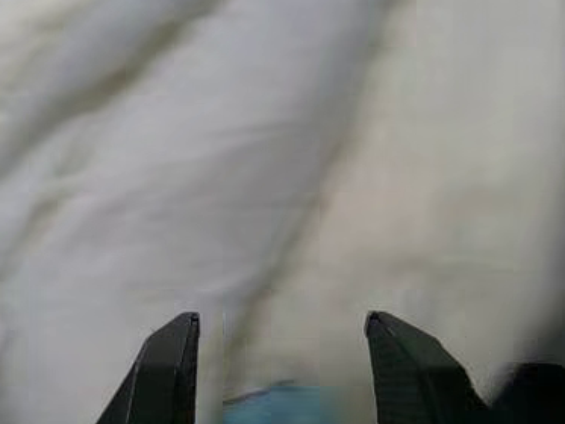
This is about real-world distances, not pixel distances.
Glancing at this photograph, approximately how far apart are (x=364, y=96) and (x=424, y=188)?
1.81 inches

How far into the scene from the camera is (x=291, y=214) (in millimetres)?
226

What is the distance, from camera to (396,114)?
0.273 meters

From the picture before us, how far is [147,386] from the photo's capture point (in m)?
0.082

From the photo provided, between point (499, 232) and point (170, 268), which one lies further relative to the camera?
point (499, 232)

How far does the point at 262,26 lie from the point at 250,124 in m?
0.036

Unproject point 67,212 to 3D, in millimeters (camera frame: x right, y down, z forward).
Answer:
(-72, 0, 202)

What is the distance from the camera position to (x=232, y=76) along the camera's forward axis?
0.702 ft

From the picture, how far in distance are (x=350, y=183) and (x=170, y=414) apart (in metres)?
0.183

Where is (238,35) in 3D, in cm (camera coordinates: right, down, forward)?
(-1.6, -6.0, 21.7)

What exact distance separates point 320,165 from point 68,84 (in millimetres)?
95

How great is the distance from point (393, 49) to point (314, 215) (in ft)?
0.291

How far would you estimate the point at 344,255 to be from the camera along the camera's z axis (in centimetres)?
24.7

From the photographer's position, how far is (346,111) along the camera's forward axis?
244mm

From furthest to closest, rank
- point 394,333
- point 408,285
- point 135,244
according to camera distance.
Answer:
point 408,285, point 135,244, point 394,333

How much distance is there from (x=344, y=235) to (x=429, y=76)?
0.287 ft

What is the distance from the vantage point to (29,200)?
8.00 inches

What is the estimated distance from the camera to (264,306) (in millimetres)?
220

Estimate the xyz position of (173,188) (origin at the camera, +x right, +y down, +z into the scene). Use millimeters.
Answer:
(-37, -8, 203)

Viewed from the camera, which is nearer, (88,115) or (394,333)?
(394,333)

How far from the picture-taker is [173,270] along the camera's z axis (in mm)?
204

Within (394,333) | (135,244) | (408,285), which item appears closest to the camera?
(394,333)

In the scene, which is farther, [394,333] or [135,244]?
[135,244]
